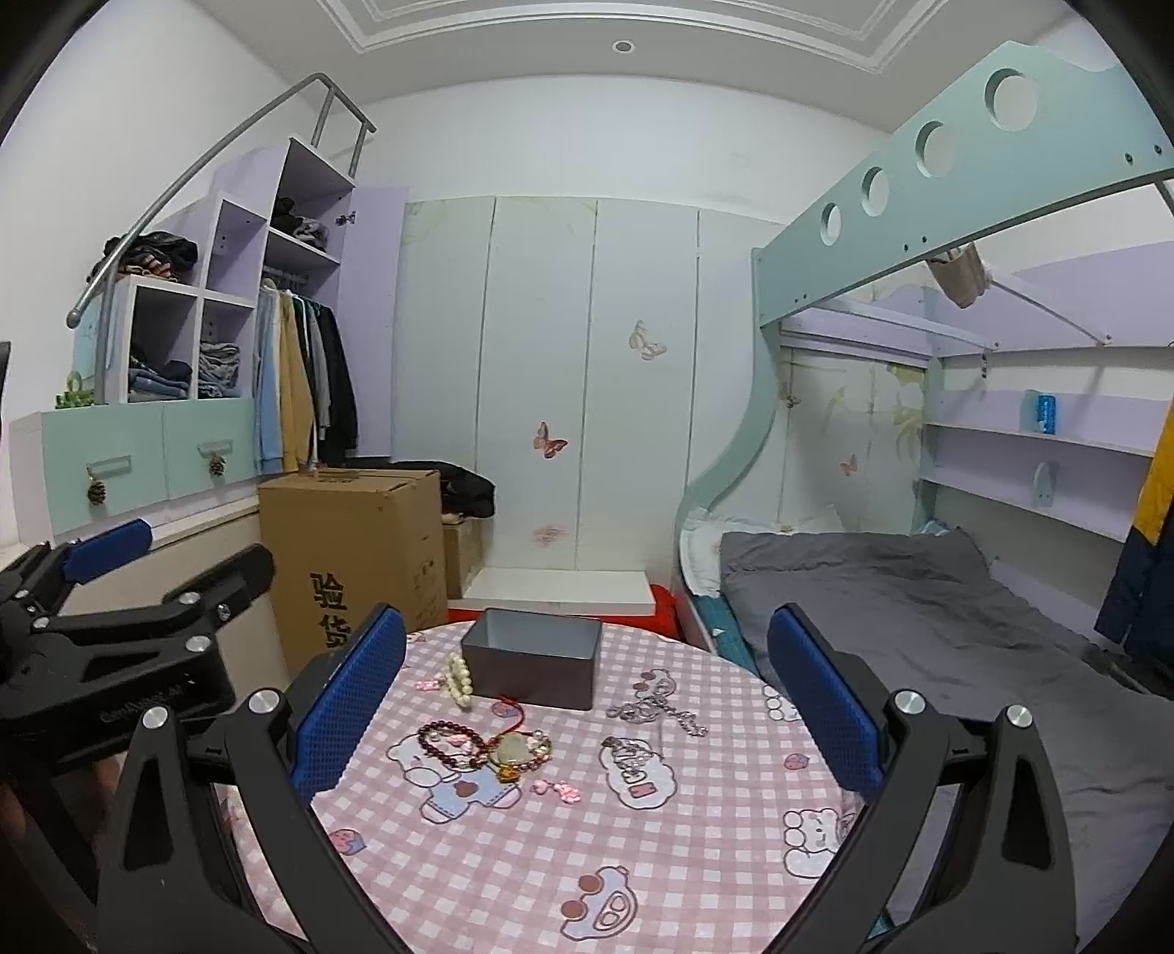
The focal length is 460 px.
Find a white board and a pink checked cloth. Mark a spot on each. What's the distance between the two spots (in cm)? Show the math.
White board: at (646, 243), depth ≈ 155.4 cm
Pink checked cloth: at (690, 842), depth ≈ 25.5 cm
Difference across the image ≈ 117.7 cm
Depth difference = 155.4 − 25.5 = 129.9 cm
Total distance = √(difference across the image² + depth difference²) = √(117.7² + 129.9²) = 175.3 cm
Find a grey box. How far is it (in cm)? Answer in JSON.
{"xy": [527, 657], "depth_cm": 43.5}
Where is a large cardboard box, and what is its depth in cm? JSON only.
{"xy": [462, 538], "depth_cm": 143.4}
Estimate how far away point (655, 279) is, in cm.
157.4
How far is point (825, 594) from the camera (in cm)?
115.1
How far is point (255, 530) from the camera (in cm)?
98.8
